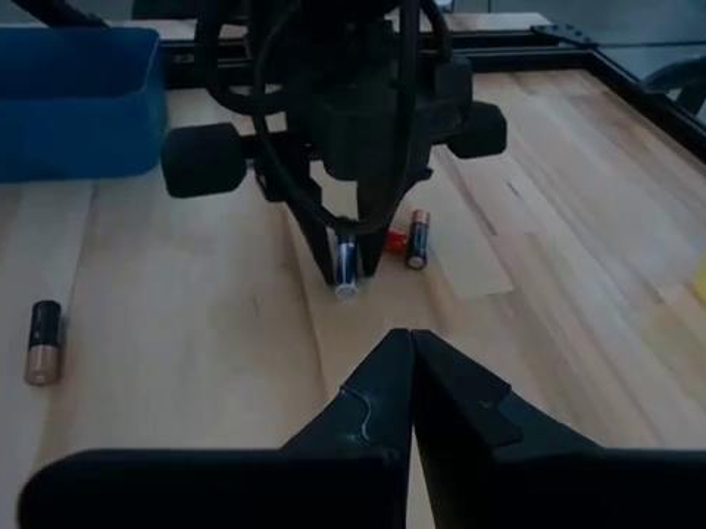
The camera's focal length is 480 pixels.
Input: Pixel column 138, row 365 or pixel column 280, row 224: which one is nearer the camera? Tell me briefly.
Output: pixel column 138, row 365
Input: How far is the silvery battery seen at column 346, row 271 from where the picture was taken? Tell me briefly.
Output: Around 29.7 cm.
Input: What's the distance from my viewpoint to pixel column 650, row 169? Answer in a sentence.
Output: Pixel column 650, row 169 sits about 41.9 cm away.
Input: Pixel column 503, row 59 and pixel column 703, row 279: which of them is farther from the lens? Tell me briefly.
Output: Pixel column 503, row 59.
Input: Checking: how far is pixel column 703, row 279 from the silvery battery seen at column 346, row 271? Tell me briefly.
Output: Looks like 23.7 cm.
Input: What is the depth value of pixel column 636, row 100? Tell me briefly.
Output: 49.7 cm.
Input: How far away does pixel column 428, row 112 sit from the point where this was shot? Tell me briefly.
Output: 20.0 cm from the camera.
